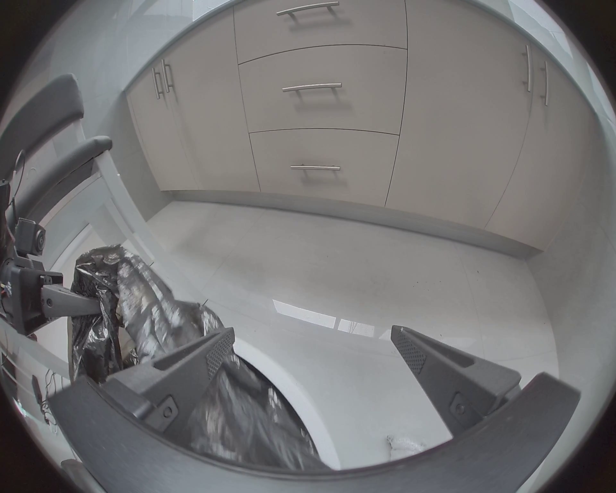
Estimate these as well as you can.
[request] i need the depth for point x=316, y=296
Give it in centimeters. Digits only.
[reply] 41.7
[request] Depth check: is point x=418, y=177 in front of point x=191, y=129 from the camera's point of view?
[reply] yes
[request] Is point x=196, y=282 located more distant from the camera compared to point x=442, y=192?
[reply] yes
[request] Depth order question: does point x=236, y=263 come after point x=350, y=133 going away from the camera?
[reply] yes
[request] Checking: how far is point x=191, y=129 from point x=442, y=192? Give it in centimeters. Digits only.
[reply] 91.1
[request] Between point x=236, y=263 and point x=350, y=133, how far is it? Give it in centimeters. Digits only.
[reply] 51.1
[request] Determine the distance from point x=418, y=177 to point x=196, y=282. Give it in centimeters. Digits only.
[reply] 73.6
